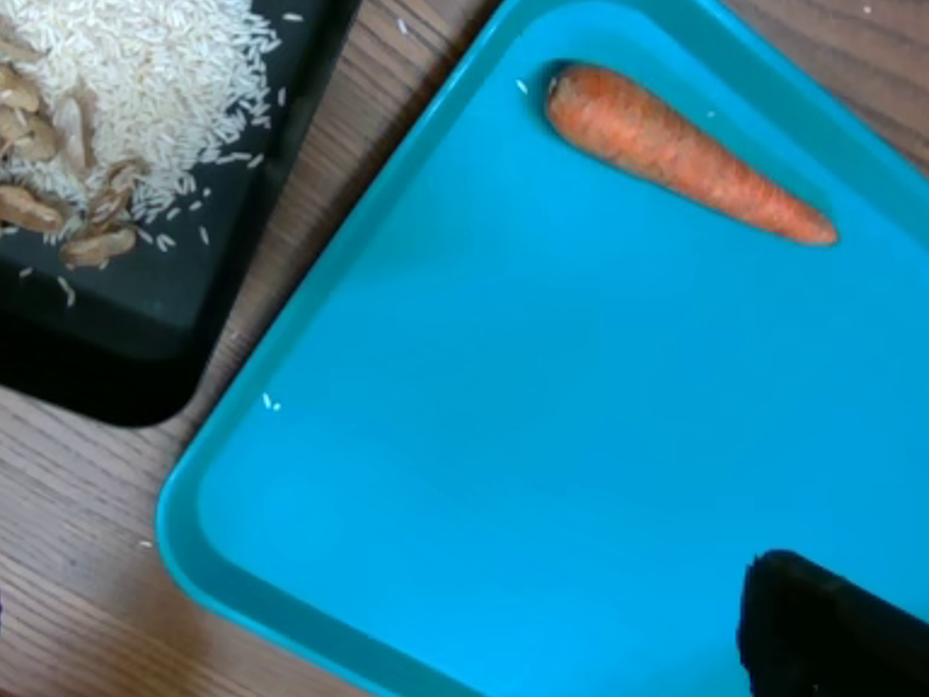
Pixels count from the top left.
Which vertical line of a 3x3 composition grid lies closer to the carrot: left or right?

right

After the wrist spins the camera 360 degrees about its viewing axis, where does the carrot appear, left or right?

right

